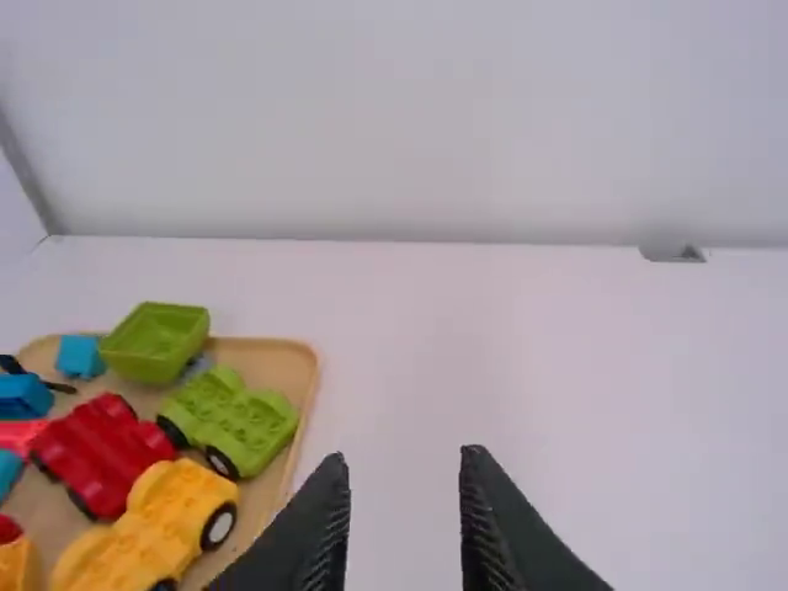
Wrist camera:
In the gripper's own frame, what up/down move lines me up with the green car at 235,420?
Shift 152 millimeters down.
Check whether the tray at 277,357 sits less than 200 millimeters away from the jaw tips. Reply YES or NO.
NO
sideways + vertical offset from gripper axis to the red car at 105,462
It's 194 millimeters left and 157 millimeters down in the gripper's frame.
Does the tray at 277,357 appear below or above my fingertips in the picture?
The tray at 277,357 appears above the fingertips in the picture.
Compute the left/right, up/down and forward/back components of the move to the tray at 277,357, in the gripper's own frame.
Using the gripper's own axes, the move from the fingertips to the tray at 277,357 is 110 millimeters left, 155 millimeters down and 281 millimeters forward.
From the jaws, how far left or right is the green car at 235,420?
For the green car at 235,420: 119 millimeters left.
